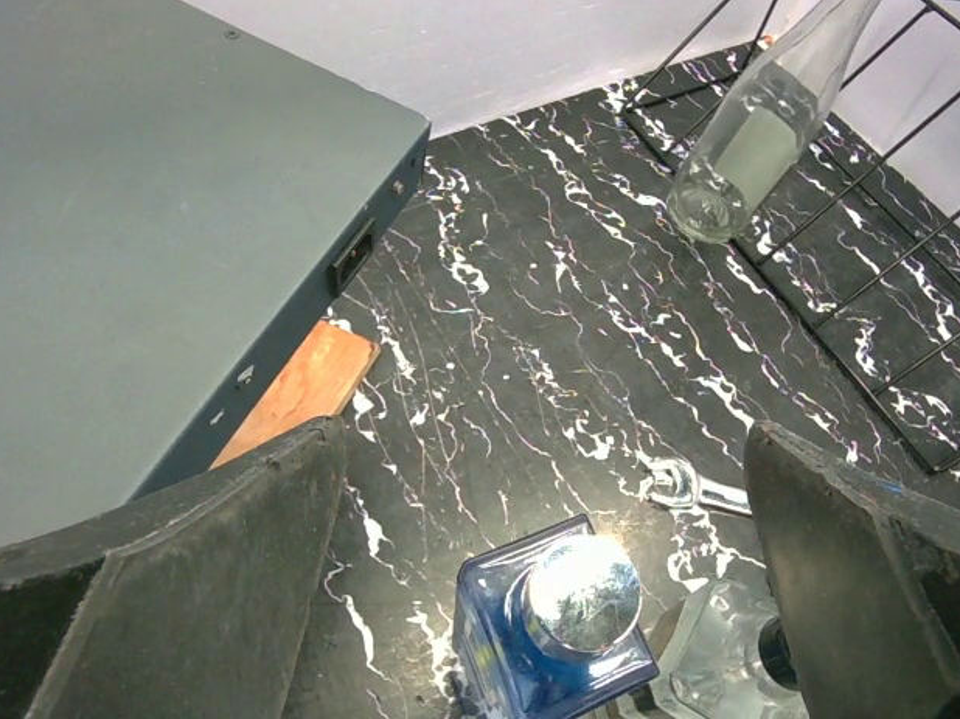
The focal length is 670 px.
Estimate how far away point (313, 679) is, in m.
0.443
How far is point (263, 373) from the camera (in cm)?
25.7
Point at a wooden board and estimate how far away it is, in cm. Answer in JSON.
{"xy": [325, 370], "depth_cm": 54.8}
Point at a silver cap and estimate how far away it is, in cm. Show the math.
Position in the image: (581, 587)
Edge pixels: (582, 536), (582, 656)
Span in the image = 656 − 536 = 120 px
Physical span ≈ 3.3 cm
Distance from the camera = focal length × physical span ÷ span in the image = 670 × 3.3 ÷ 120 = 18.4 cm
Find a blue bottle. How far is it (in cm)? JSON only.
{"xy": [553, 656], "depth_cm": 20.3}
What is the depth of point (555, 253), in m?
0.661
